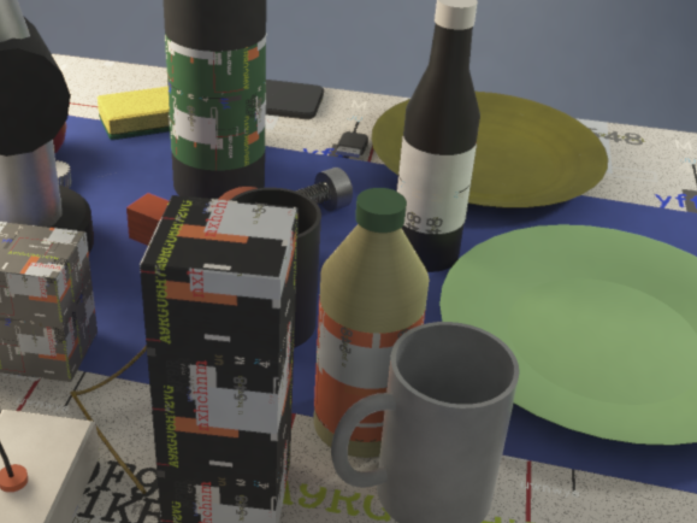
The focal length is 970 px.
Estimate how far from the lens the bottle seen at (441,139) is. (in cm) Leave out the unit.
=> 76.3
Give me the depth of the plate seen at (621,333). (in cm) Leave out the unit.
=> 78.0
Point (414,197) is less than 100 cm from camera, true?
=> yes
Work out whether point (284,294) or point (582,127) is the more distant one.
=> point (582,127)
